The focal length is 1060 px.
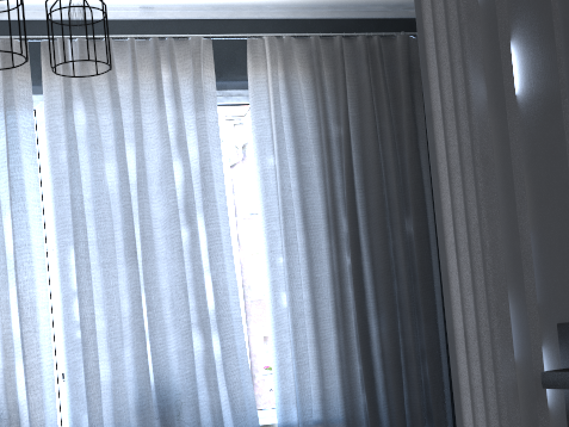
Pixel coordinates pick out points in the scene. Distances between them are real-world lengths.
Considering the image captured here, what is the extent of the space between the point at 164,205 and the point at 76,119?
0.58 m

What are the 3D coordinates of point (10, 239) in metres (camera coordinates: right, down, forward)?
(-1.29, 0.12, 4.98)

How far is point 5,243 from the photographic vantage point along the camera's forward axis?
4.96 m

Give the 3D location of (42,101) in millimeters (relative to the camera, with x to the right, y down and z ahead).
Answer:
(-1242, -567, 5497)

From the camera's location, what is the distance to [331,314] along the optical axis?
532 centimetres

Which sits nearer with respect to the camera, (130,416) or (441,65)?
(441,65)

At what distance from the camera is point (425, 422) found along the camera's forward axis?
17.4 ft

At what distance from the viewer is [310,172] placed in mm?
5362

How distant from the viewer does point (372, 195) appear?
215 inches

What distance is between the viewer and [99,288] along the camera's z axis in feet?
16.5

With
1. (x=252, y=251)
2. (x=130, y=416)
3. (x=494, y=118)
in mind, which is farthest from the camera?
(x=252, y=251)

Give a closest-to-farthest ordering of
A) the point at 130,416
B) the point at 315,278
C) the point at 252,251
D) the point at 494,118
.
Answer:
the point at 494,118
the point at 130,416
the point at 315,278
the point at 252,251

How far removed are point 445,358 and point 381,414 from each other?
0.48 meters

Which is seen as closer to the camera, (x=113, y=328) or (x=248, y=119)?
(x=113, y=328)

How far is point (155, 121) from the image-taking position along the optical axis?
523cm

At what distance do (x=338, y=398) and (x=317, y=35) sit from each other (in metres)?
1.86

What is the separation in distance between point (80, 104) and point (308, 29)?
4.41 feet

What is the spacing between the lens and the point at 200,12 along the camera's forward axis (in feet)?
18.3

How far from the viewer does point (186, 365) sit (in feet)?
16.5

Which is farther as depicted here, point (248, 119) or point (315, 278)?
point (248, 119)

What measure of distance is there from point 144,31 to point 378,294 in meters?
1.80

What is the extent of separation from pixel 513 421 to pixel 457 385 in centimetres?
10

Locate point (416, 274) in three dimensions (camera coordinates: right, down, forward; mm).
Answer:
(686, 319, 5479)
